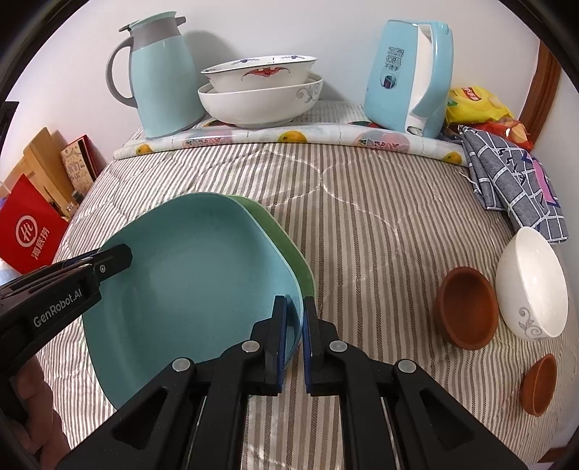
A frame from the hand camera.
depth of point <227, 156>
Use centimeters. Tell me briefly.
The distance from the camera to point <227, 156> is 27.5 centimeters.

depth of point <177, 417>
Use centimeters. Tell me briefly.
The distance from the camera to point <177, 417> is 4.2 centimeters.

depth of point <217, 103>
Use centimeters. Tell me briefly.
The distance from the camera to point <217, 103> is 23.9 centimeters.

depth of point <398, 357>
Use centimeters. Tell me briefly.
The distance from the camera to point <398, 357> is 14.4 centimeters.

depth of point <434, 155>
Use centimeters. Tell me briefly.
The distance from the camera to point <434, 155> is 26.4 centimeters.

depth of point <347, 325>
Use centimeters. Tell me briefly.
The distance from the camera to point <347, 325> is 16.2 centimeters.

